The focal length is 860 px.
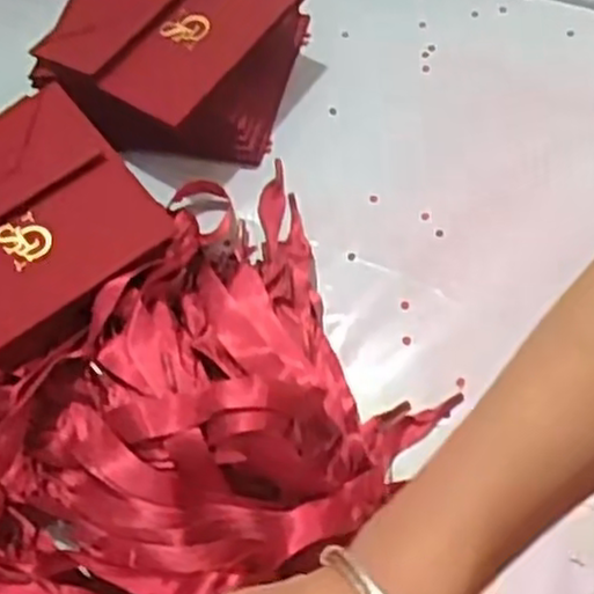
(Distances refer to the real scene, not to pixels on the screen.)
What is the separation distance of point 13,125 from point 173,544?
0.968ft

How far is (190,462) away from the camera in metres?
0.428

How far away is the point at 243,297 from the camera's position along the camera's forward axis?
1.618 feet

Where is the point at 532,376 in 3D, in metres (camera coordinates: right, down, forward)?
(0.077, 0.026, 0.278)

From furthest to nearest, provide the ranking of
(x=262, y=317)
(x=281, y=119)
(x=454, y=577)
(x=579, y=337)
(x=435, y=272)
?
(x=281, y=119) → (x=435, y=272) → (x=262, y=317) → (x=579, y=337) → (x=454, y=577)

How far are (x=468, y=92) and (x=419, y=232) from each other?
0.124 meters

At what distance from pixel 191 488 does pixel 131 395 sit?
0.192 ft

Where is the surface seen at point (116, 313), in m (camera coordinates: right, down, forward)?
(-0.104, 0.009, 0.498)

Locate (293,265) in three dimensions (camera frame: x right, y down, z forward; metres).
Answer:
(-0.002, -0.019, 0.525)

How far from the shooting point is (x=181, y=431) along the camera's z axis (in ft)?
1.387

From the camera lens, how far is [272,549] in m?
0.422

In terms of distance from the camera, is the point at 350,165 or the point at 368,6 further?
the point at 368,6

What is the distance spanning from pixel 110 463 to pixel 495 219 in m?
0.285

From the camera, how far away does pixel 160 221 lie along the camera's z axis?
52.1 cm

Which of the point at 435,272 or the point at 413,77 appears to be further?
the point at 413,77

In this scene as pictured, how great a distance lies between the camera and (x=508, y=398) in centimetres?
28.0

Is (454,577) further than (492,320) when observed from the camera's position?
No

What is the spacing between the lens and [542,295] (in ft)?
1.716

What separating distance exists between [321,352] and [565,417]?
24.6 centimetres

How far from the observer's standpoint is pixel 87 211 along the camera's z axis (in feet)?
1.700

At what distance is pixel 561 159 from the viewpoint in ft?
1.889

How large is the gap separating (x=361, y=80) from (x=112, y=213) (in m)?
0.212

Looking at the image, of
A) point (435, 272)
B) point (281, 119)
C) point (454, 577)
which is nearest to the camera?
point (454, 577)
